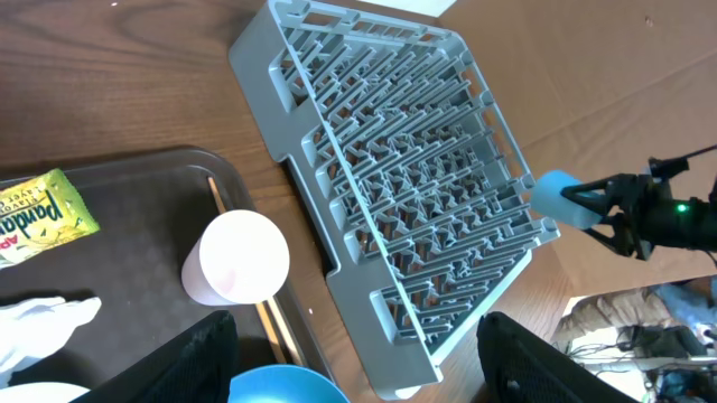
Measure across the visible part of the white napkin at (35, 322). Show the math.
Real size ~ 4.1 cm
Edge pixels: (21, 302), (55, 351)
Size in pixels = sqrt((55 - 21)**2 + (351 - 302)**2) = 60 px
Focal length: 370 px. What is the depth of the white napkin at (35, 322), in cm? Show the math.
Distance from the camera = focal length * real size / size in pixels = 370 * 4.1 / 60 = 25.3 cm
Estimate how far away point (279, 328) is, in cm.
36.9
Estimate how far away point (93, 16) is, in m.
0.37
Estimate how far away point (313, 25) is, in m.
0.49
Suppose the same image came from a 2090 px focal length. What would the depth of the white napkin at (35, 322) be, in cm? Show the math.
Distance from the camera = focal length * real size / size in pixels = 2090 * 4.1 / 60 = 142.8 cm
